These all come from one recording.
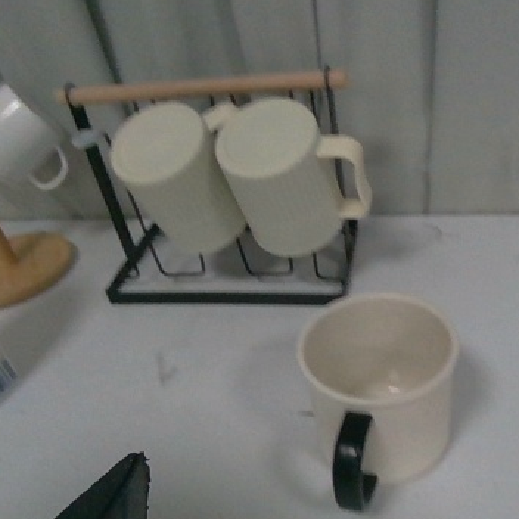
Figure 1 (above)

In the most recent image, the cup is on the right.
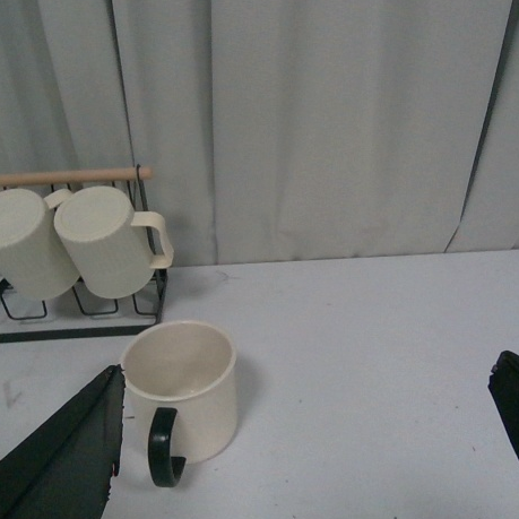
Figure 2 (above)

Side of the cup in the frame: left.
